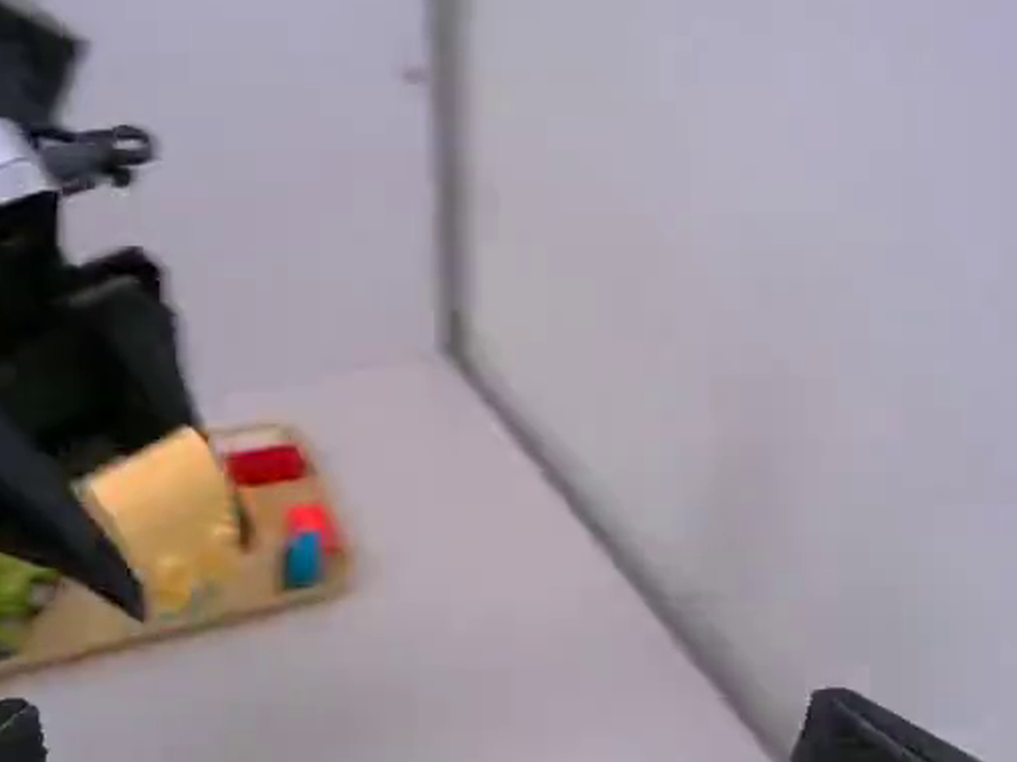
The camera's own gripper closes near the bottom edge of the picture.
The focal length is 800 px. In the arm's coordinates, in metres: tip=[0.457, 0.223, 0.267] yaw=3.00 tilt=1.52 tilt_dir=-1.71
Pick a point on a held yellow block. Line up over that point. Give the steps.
Held yellow block: pixel (160, 504)
Going straight down, the gripper lands: below the image
Gap right in the image ≈ -0.074 m
Gap up in the image ≈ 0.116 m
Image right, in the arm's axes = (cos(yaw), sin(yaw)) = (cos(3.00), sin(3.00)) = (-0.990, 0.141)
Image up, in the arm's axes = (-sin(yaw), cos(yaw)) = (-0.141, -0.990)
Move = gap right · image right + gap up · image up = -0.074 · (-0.990, 0.141) + 0.116 · (-0.141, -0.990) = (0.057, -0.125) m
Goal = tip + move = (0.457, 0.223) + (0.057, -0.125) = (0.514, 0.098) m
Length of the move = √(0.057² + (-0.125)²) = 0.137 m
Lined up before moving (within 0.02 m)? 0.137 ≥ 0.02, so no
